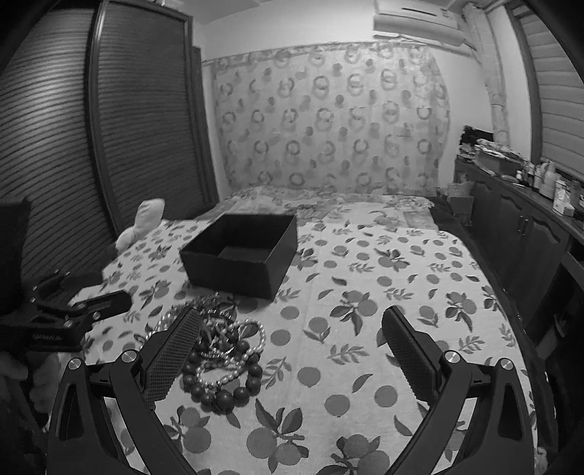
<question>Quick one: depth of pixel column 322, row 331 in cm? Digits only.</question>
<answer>21.9</answer>
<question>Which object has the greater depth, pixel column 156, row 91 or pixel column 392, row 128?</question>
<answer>pixel column 392, row 128</answer>
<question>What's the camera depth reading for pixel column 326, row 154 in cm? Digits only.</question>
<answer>198.2</answer>
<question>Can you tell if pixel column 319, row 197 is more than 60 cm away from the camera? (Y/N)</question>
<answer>Y</answer>
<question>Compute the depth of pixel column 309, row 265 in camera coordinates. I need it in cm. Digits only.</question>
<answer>32.1</answer>
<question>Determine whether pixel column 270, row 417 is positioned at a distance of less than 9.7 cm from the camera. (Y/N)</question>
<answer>N</answer>
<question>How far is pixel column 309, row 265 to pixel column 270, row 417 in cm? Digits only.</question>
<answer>21.4</answer>
